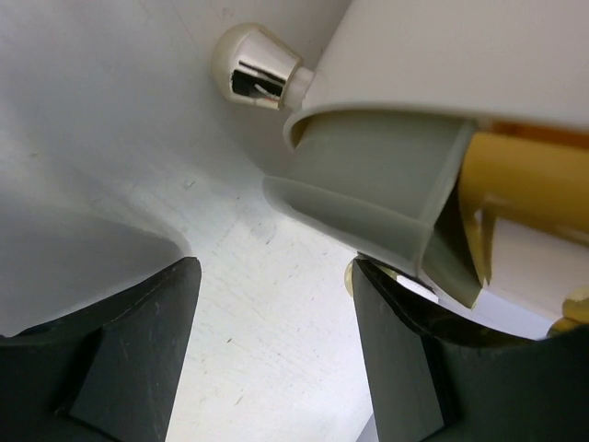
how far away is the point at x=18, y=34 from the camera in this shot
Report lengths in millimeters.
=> 83 millimeters
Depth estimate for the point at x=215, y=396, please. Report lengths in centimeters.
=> 22.2 centimeters
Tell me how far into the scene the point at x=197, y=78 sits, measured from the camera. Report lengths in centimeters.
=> 12.3 centimeters
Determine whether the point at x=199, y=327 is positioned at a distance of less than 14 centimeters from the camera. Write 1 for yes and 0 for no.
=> 0
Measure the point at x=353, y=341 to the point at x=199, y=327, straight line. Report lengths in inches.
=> 10.7 inches
